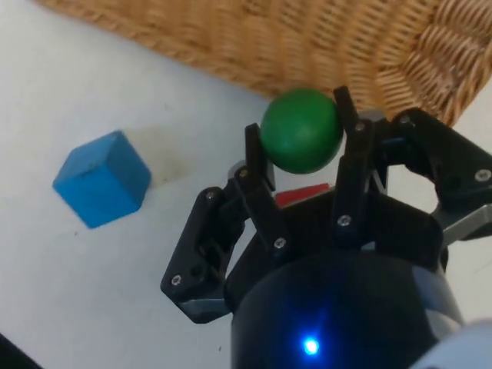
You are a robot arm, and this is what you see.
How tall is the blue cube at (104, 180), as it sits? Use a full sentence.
The blue cube at (104, 180) stands 5.1 centimetres high.
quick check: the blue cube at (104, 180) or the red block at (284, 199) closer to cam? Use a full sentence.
From the camera's viewpoint, the closer of the blue cube at (104, 180) and the red block at (284, 199) is the blue cube.
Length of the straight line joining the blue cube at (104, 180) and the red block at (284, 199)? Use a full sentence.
The 3D distance between the blue cube at (104, 180) and the red block at (284, 199) comes to 15.3 centimetres.
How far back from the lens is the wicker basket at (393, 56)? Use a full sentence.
The z-distance from the camera to the wicker basket at (393, 56) is 32.7 centimetres.
